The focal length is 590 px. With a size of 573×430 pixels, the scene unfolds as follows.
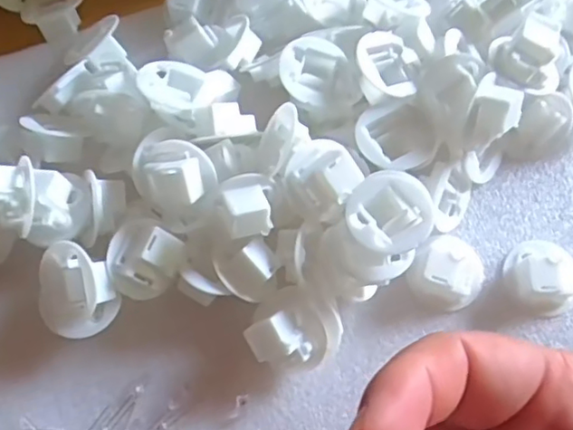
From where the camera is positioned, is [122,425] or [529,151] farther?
[529,151]

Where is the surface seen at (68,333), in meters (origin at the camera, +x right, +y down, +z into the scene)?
(-0.087, 0.048, 0.235)

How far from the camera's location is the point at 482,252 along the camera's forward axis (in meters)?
0.27

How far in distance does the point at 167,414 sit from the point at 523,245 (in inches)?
6.73

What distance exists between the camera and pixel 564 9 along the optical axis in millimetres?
293

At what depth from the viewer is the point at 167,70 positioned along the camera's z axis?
0.26 m

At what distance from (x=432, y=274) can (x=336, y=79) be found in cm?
9.6

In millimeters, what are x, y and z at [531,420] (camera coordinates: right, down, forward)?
(59, 50, 143)

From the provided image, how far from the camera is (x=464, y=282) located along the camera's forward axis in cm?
25.5

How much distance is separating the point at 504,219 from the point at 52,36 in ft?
0.78

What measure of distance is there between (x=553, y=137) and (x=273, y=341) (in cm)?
16.2

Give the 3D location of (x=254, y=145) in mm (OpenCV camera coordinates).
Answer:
(-14, -31, 259)

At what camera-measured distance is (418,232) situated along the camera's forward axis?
0.23 metres

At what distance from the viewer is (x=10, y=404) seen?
0.24 meters

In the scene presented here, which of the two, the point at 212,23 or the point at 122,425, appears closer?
the point at 122,425

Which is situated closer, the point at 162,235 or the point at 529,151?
the point at 162,235

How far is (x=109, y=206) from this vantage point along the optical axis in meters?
0.25

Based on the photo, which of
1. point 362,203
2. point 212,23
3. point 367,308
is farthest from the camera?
point 212,23

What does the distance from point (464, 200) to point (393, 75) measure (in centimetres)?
6.5

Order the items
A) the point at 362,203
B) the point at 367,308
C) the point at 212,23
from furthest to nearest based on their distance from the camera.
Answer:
the point at 212,23 > the point at 367,308 > the point at 362,203

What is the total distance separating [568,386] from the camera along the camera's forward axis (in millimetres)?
144

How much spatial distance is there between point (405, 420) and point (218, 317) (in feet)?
0.46

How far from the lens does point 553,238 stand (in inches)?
10.59
